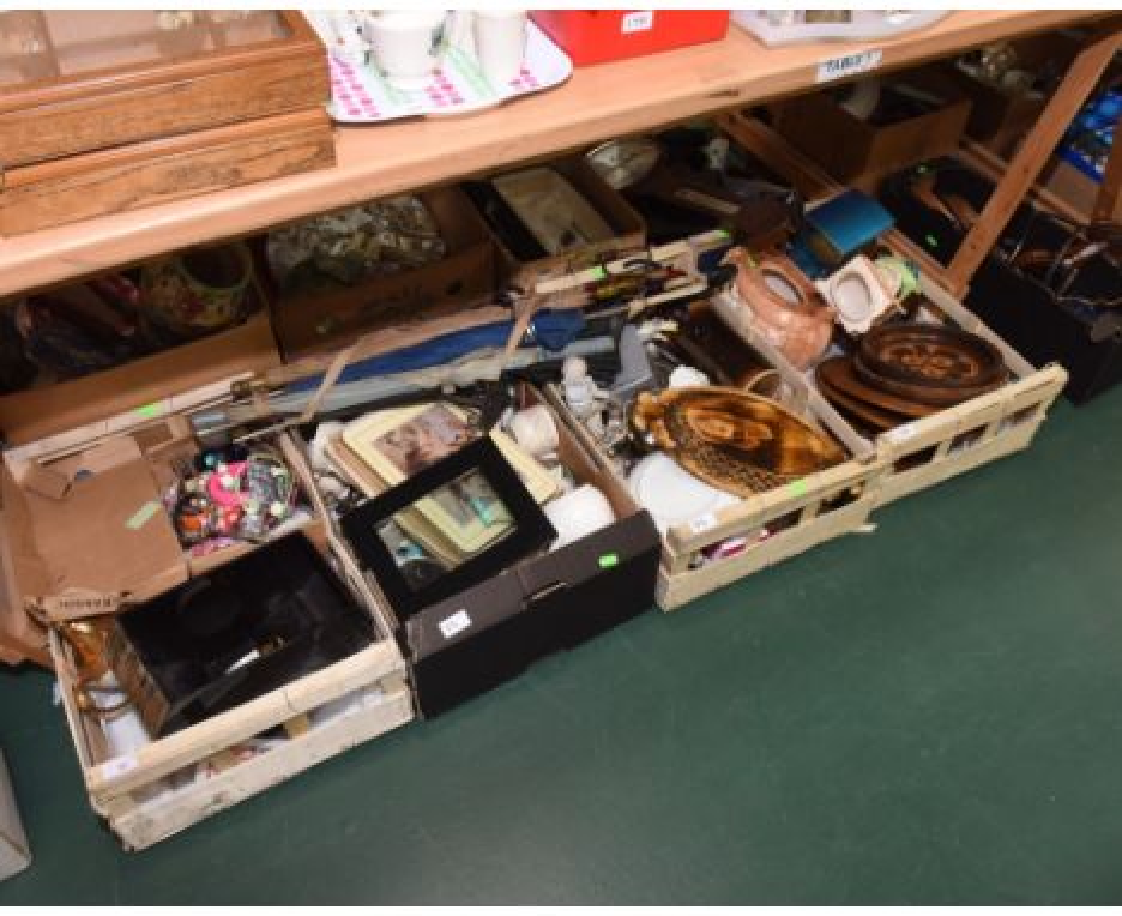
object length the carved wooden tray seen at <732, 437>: 0.27 m
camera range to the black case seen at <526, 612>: 1.49 m
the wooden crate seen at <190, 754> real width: 0.36 m
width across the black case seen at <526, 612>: 0.31 m
